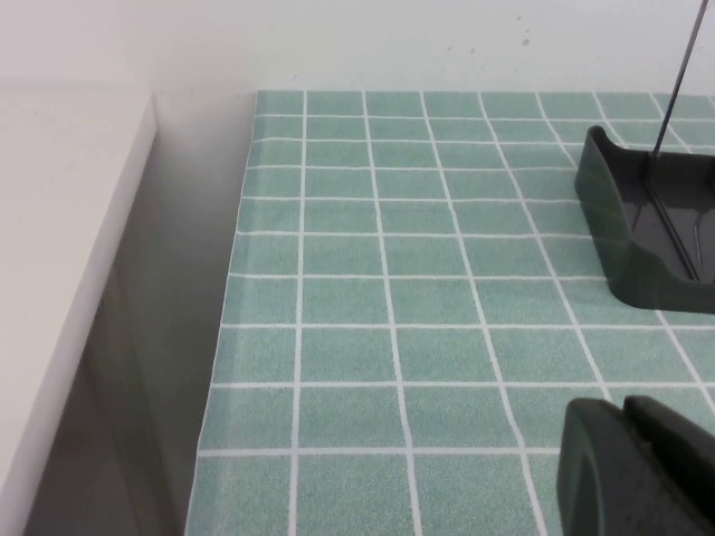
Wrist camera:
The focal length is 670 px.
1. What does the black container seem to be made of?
It looks like it's made of plastic.
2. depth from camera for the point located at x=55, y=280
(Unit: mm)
Roughly 390 mm
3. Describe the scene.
A pale green surface marked with a grid of white lines fills most of the view, with white surfaces to the left and behind it. A black open-topped container sits at the right edge with a thin dark rod rising from it. Part of a dark gripper shows in the bottom right corner.
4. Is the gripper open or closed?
It's not clear, because only part of the gripper is visible at the bottom right corner.
